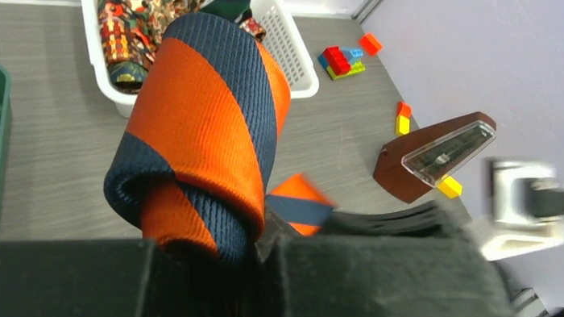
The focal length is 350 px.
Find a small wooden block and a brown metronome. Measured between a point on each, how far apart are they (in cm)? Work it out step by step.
Small wooden block: at (402, 125), depth ≈ 76.5 cm
Brown metronome: at (421, 157), depth ≈ 60.7 cm
Gap in the image plane ≈ 7.7 cm
Depth gap = 76.5 − 60.7 = 15.8 cm
Distance = √(gap in the image plane² + depth gap²) = √(7.7² + 15.8²) = 17.6 cm
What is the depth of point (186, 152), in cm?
6.7
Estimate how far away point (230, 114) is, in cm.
7.3
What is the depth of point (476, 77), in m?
0.719
